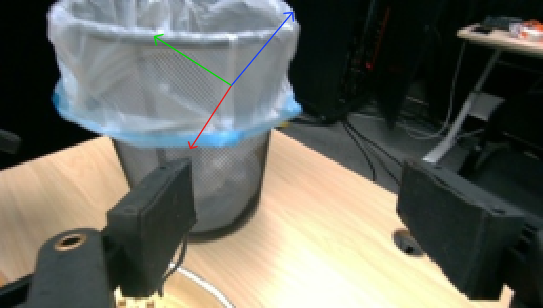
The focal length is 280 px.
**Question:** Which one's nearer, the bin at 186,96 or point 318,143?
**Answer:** the bin at 186,96

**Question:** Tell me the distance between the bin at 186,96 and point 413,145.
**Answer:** roughly 6.1 ft

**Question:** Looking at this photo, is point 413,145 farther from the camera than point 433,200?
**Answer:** yes

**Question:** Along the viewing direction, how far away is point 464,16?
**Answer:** roughly 5.3 ft

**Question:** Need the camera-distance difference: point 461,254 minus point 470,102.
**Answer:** roughly -5.1 ft

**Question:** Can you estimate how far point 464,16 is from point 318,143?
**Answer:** roughly 3.7 ft

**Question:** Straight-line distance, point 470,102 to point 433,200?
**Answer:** roughly 6.4 ft

